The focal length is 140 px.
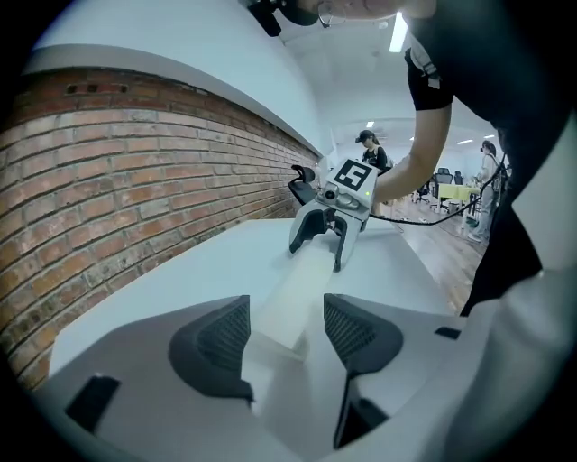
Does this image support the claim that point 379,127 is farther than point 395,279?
Yes

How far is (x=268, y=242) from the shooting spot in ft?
1.23

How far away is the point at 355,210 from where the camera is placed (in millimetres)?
236

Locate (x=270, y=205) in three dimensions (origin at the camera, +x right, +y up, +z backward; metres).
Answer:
(-0.144, 0.202, -1.031)

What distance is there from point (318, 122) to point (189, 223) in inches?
106.12

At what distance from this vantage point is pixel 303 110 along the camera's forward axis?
1.30m

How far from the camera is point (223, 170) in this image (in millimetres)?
609

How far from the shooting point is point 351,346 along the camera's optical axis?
62 millimetres

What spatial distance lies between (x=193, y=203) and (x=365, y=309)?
2.056 ft

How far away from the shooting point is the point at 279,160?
3.679 ft

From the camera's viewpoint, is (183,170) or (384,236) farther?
(183,170)

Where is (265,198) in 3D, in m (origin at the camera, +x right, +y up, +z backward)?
(-0.175, 0.243, -0.962)

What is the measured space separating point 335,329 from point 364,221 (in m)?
0.21

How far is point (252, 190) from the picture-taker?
0.83m

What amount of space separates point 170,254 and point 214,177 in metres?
0.39

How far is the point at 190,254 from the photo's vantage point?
1.162 ft

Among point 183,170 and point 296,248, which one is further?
point 183,170

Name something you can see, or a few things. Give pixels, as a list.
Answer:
- case [294, 302]
- brick-patterned wall [109, 180]
